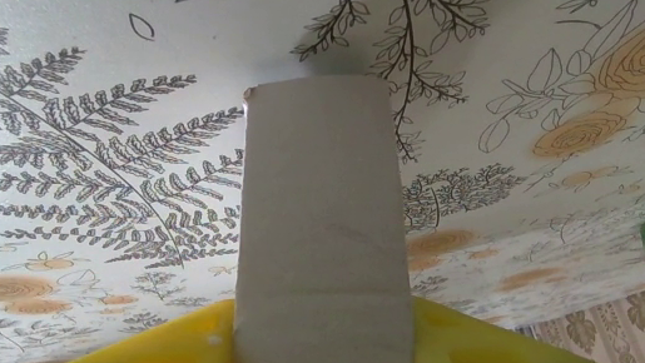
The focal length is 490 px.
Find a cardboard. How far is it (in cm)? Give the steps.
Location: (325, 338)
Endpoints: (239, 260), (405, 260)
Size in pixels = 405 − 239 = 166 px
Physical size ≈ 2.8 cm
Distance = focal length × physical size ÷ size in pixels = 490 × 2.8 ÷ 166 = 8.3 cm
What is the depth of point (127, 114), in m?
0.10
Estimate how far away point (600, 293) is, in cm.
54.2
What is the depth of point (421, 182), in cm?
16.5
